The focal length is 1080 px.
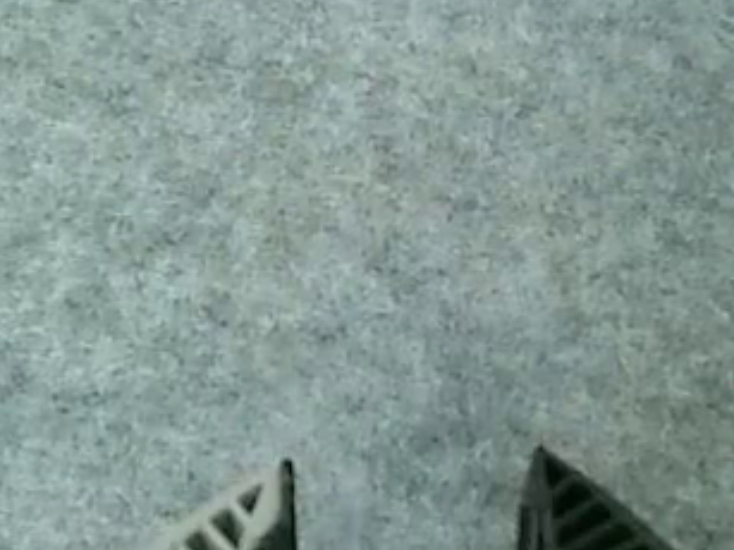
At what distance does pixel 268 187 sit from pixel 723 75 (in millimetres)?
90

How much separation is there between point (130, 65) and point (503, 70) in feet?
0.225

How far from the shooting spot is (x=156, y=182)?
0.643 feet

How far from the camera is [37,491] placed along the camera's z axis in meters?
0.182

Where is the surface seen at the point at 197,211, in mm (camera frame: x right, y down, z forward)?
(-30, -11, 195)

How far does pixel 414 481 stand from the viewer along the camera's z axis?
0.619 ft

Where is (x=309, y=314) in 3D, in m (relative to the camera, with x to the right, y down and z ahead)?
(-0.010, 0.007, 0.193)

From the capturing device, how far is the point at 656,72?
20.9 cm

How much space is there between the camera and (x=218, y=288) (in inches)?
7.57

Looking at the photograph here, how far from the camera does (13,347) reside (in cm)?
18.7

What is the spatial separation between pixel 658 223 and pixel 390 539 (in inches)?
3.02

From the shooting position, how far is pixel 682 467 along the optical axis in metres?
0.198

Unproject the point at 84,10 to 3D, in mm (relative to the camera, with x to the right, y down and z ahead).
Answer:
(-51, -48, 203)

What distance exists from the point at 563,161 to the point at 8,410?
0.108 meters

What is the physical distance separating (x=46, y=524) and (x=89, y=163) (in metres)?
0.063

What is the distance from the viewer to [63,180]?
19.5 centimetres

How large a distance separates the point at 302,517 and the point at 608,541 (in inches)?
3.31

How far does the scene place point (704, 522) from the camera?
197 millimetres
